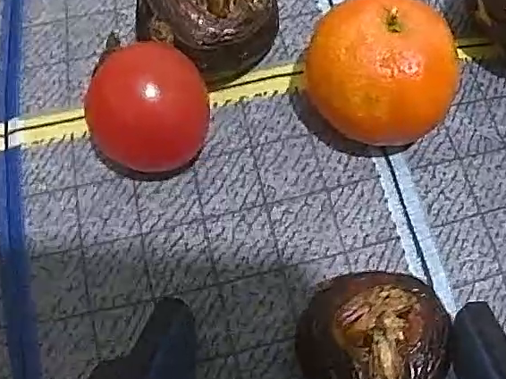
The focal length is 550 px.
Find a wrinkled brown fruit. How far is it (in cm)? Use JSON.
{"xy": [371, 343], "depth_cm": 10.5}
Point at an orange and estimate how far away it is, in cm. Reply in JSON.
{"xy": [381, 61], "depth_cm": 12.6}
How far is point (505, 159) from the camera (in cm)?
15.2
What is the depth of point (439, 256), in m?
0.14
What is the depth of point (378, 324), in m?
0.11
